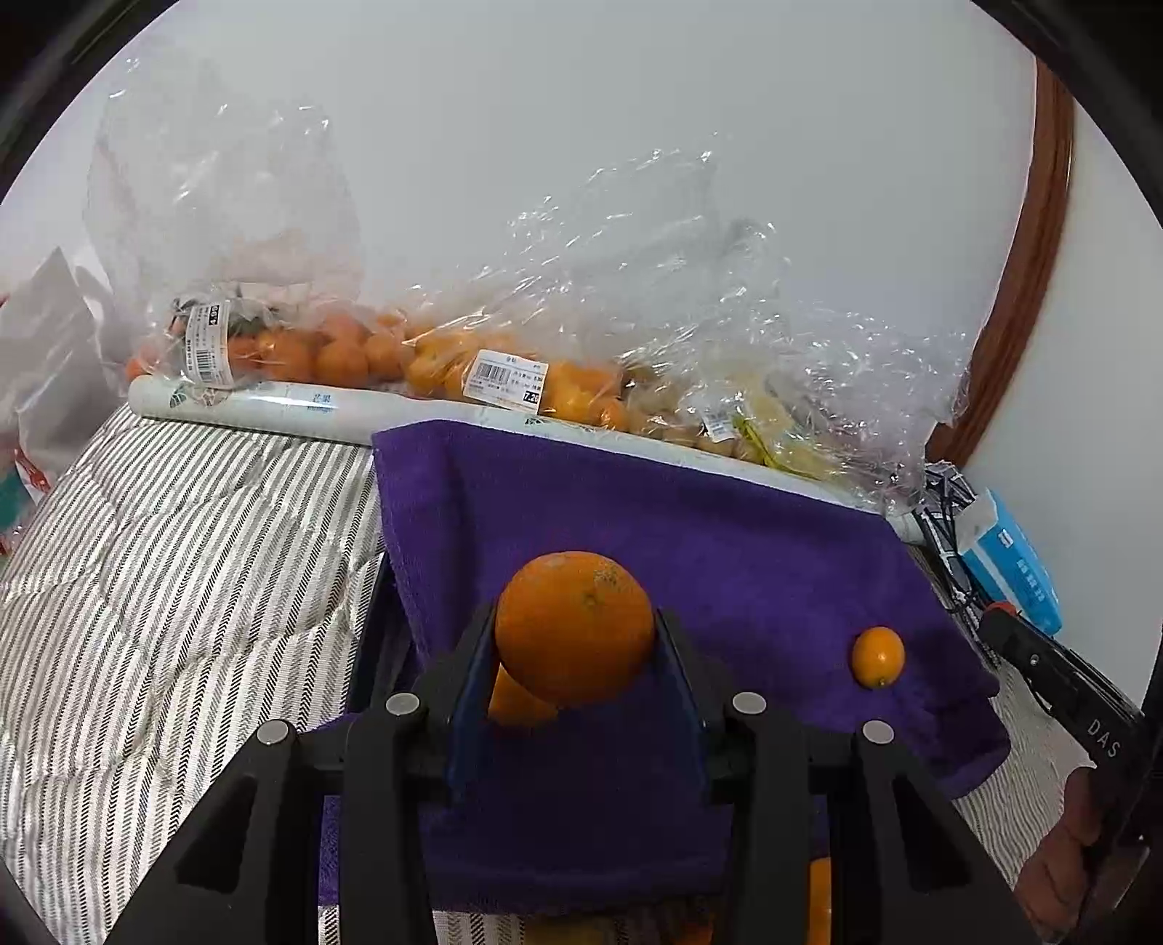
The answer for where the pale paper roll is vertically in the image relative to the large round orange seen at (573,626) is up.
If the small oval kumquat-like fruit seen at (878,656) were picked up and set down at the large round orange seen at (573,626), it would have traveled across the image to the left.
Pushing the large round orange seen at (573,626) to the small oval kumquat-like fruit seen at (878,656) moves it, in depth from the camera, farther
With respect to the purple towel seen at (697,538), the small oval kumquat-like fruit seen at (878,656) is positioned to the right in the frame.
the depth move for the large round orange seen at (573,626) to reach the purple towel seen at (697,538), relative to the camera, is farther
